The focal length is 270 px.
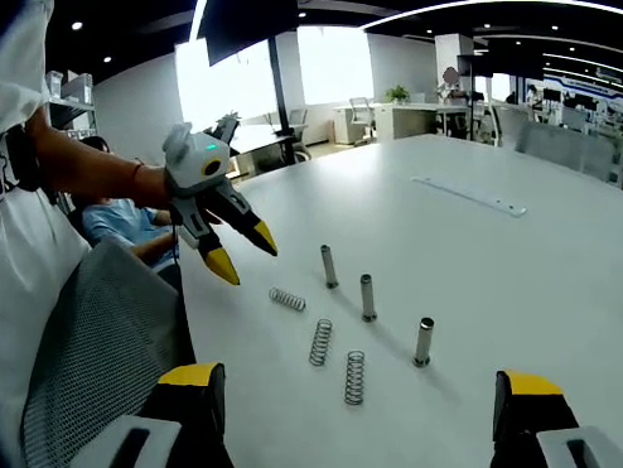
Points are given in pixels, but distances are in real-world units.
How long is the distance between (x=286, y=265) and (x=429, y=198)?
332 millimetres

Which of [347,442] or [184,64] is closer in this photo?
[347,442]

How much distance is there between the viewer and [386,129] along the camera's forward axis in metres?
3.817

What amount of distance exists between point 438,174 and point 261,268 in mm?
525

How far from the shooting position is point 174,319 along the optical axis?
333 millimetres

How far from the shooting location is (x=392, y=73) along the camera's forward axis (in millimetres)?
4780

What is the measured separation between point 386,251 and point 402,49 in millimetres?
6147

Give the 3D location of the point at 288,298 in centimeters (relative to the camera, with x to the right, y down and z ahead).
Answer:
(-3.0, 7.9, 32.6)

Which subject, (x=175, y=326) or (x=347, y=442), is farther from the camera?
(x=175, y=326)

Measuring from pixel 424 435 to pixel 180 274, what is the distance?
43.4 centimetres

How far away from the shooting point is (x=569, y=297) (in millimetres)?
214

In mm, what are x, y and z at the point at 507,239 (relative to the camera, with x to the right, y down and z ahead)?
(315, 5, 350)

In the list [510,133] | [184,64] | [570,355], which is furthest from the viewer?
[184,64]

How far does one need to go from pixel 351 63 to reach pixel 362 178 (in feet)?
16.217

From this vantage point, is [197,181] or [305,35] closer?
[197,181]

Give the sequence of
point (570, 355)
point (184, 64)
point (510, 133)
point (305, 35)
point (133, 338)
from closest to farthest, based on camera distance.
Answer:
point (570, 355)
point (133, 338)
point (510, 133)
point (184, 64)
point (305, 35)

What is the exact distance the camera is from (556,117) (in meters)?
2.037

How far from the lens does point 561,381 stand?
13.7 centimetres

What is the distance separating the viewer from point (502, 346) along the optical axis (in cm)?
20.0

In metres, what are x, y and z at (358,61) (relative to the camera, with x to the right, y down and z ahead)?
(0.798, -3.444, 4.458)

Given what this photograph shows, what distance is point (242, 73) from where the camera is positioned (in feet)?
12.202

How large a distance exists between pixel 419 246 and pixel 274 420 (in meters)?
0.311

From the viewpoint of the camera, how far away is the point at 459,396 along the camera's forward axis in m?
0.173
